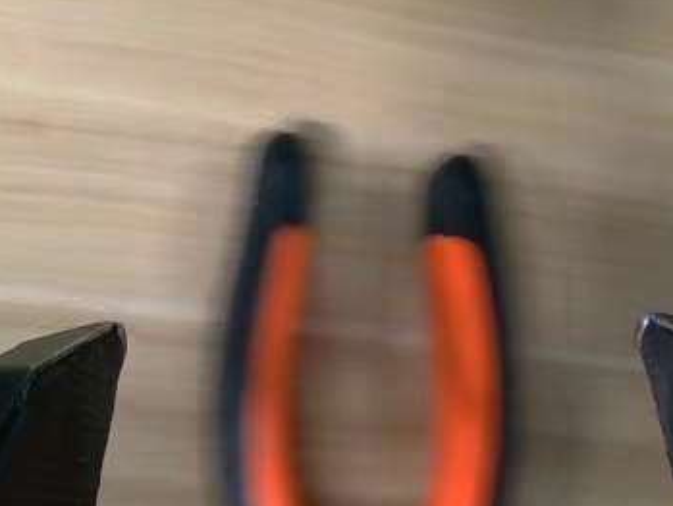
Which is at less depth: the spot at pixel (222, 149) or the orange-and-black pliers at pixel (278, 472)? Reply in plain English.
The nearer one is the orange-and-black pliers at pixel (278, 472).

How far does the camera sit from the spot at pixel (392, 209)? Reply in plain English.
Around 16.1 cm.

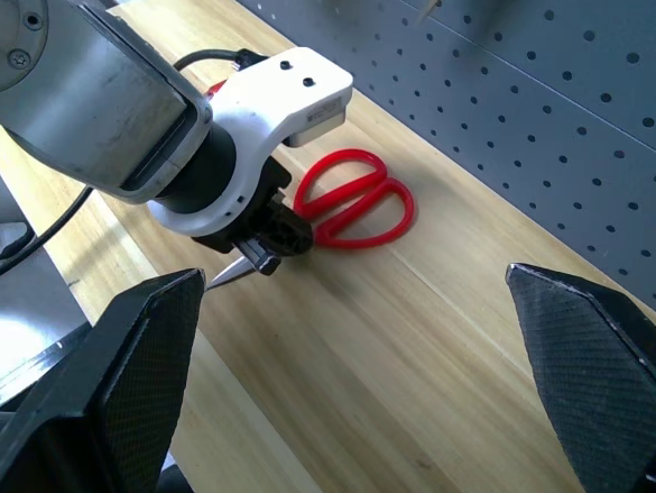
Which is at less depth: the spot at pixel (486, 455) or the scissors at pixel (354, 210)? Reply in plain English.
The nearer one is the spot at pixel (486, 455).

How far does the camera sit from the spot at pixel (135, 382)? Reply in plain English.
Around 6.5 cm.

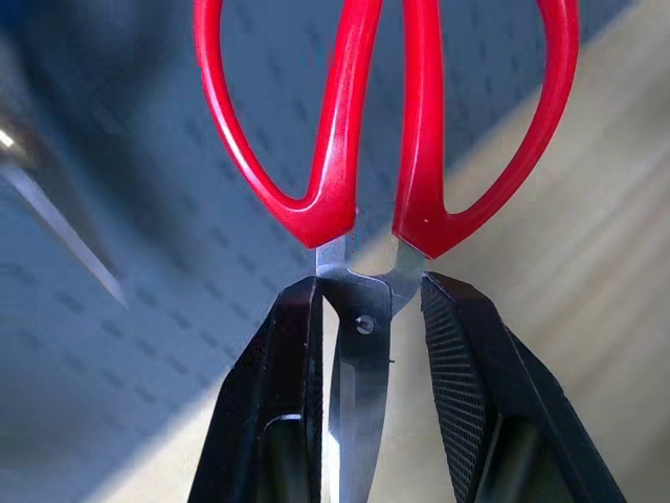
Which is at less depth: the spot at pixel (147, 439) or the red-handled scissors at pixel (421, 159)? Reply in plain English.
The nearer one is the red-handled scissors at pixel (421, 159).

How far does the camera sit from the spot at pixel (297, 355)? Reply in plain English.
Around 7.0 cm.

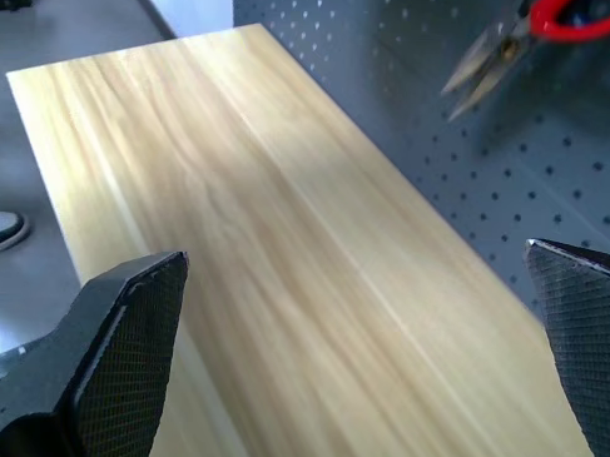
How far does the camera sit from the spot at pixel (400, 331)? Reply in plain English.
Around 36.0 cm.

